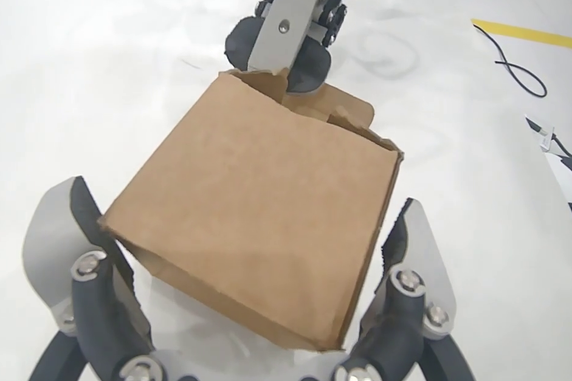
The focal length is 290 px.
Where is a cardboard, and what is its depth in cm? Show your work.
Location: (259, 206)
Edges: (166, 137), (372, 251)
Span in pixels = √((372 − 166)² + (251 − 137)²) = 235 px
Physical span ≈ 8.3 cm
Depth = focal length × physical span ÷ span in pixels = 290 × 8.3 ÷ 235 = 10.2 cm
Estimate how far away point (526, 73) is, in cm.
119.7
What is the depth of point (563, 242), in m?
0.195
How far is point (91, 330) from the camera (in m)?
0.067
